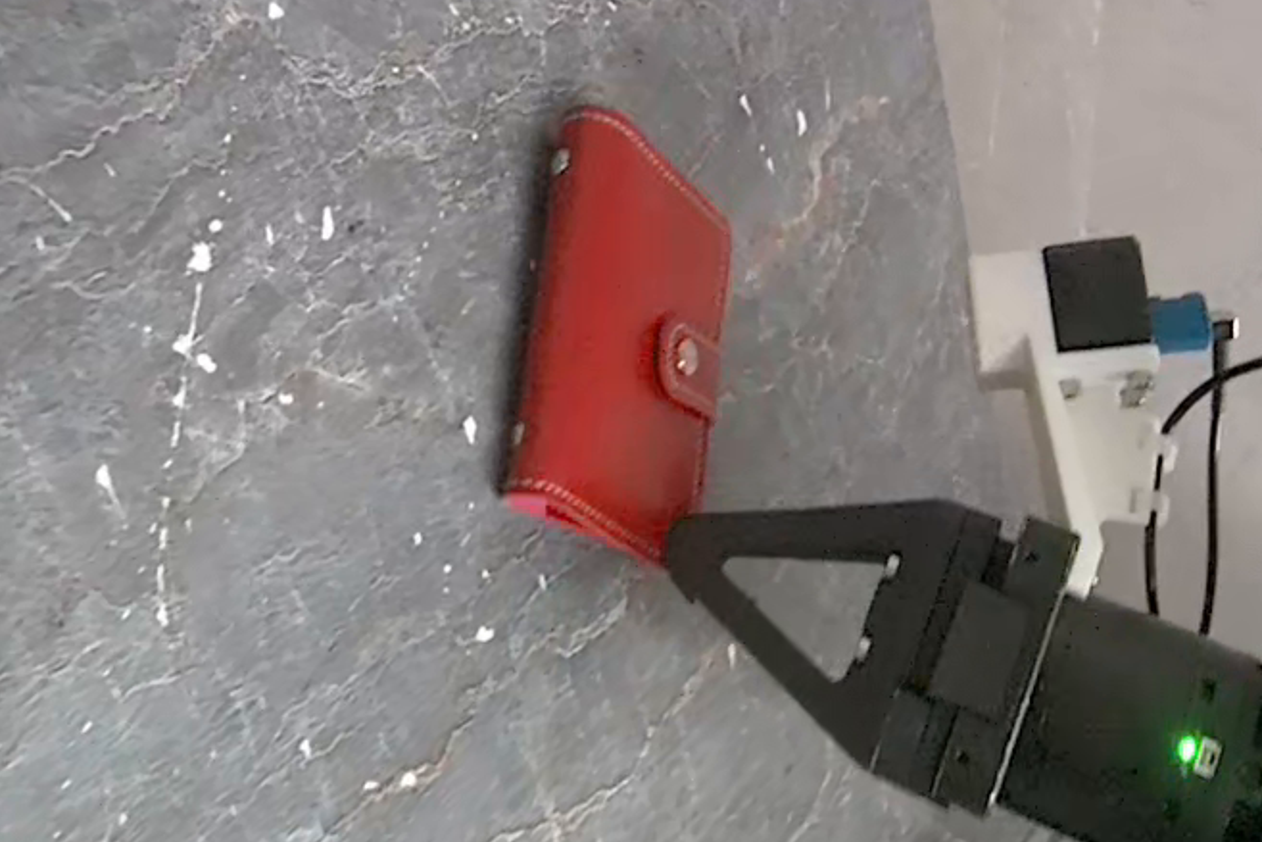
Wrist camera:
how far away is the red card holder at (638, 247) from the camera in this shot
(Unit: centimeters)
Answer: 36.4cm
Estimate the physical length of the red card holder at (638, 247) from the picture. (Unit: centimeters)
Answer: 10.6cm
